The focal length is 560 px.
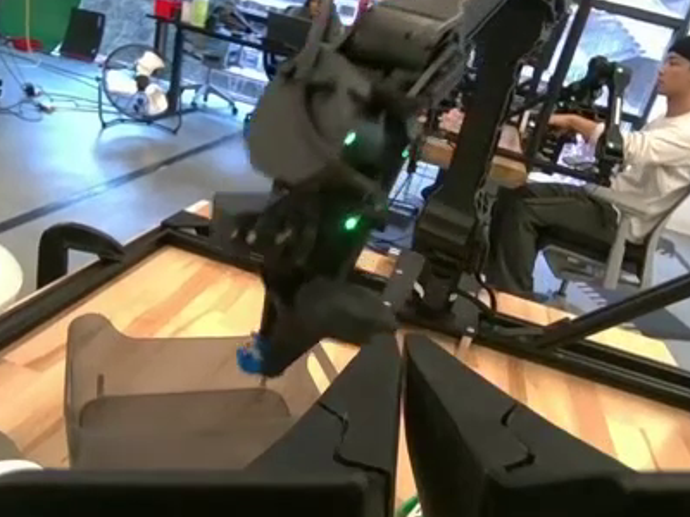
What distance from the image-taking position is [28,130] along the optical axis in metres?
3.630

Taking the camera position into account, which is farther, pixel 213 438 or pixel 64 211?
pixel 64 211

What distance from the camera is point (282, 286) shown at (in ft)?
1.237

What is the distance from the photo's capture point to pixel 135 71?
421.2 centimetres

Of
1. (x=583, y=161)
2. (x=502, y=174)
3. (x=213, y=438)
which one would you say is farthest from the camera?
(x=583, y=161)

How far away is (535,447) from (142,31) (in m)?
5.409

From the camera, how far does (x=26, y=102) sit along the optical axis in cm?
402.4

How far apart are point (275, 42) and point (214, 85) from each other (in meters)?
1.198

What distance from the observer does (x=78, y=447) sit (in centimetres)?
34.6

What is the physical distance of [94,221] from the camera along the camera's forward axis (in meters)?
2.702

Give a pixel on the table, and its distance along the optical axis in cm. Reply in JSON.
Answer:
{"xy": [589, 407], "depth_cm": 63.7}

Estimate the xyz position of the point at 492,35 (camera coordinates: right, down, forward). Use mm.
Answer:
(148, -225, 559)

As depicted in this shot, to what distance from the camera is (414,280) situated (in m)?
0.727

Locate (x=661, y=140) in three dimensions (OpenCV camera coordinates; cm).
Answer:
(119.3, -44.5, 208.1)

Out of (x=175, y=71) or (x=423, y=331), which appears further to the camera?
(x=175, y=71)

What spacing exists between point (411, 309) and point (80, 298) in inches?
15.35

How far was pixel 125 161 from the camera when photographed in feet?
11.572

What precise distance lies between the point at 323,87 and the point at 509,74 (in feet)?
1.096
